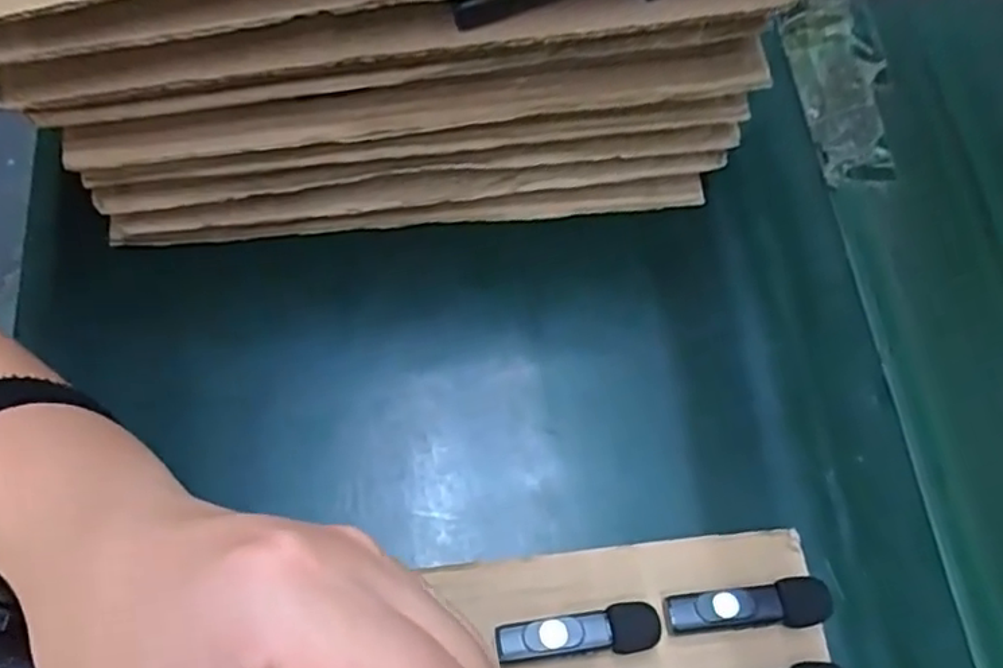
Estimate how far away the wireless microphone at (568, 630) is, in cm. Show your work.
Edge pixels: (495, 641), (661, 625)
Actual size across the line of sight ≈ 6.7 cm
Apparent size = sqrt((661 - 495)^2 + (641 - 625)^2) = 167 px
Focal length ≈ 760 px
Distance = focal length * actual size / apparent size = 760 * 6.7 / 167 = 30.5 cm
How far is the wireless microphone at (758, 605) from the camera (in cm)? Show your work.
Edge pixels: (665, 619), (831, 598)
Actual size across the line of sight ≈ 6.8 cm
Apparent size = sqrt((831 - 665)^2 + (619 - 598)^2) = 167 px
Distance = focal length * actual size / apparent size = 760 * 6.8 / 167 = 30.9 cm
